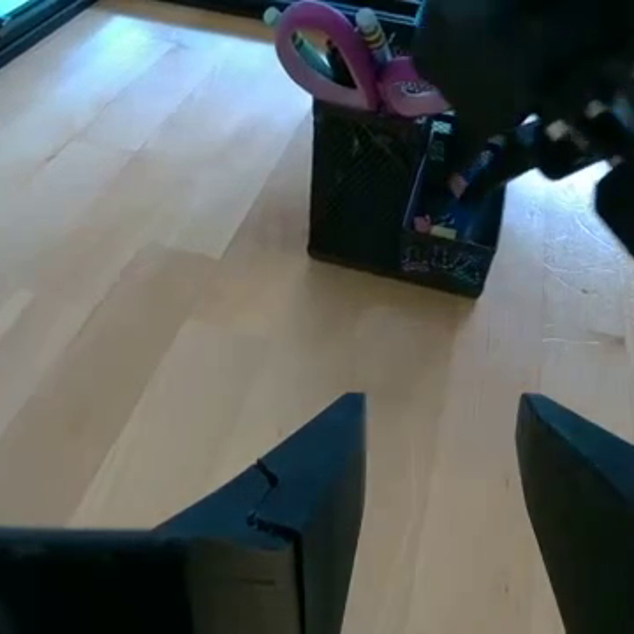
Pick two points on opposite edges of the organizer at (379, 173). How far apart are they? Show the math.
True span ~ 10.6 cm
Opposite edges: (312, 190), (501, 211)
Span in pixels = sqrt((501 - 312)**2 + (211 - 190)**2) = 190 px
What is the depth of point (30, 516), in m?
0.228
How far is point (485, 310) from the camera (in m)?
0.327
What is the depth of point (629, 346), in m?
0.321
